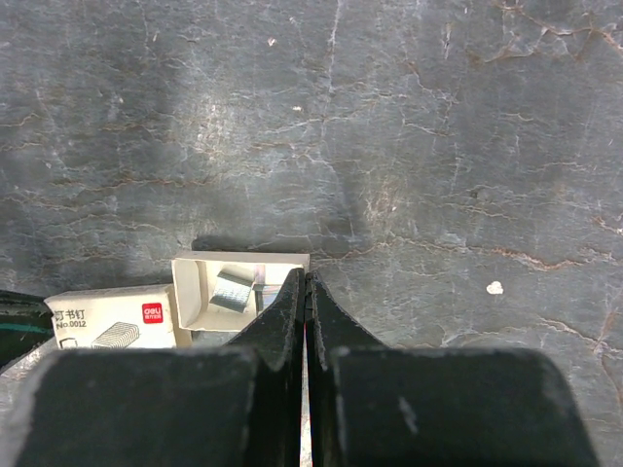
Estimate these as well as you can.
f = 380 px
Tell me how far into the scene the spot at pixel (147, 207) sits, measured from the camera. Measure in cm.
16.1 centimeters.
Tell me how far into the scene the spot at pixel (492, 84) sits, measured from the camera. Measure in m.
0.144 meters.
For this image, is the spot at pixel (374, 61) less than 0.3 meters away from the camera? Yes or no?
Yes.
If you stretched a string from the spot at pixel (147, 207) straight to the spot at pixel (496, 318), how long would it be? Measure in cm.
15.9 centimeters.
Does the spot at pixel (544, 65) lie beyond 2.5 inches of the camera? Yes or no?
Yes.
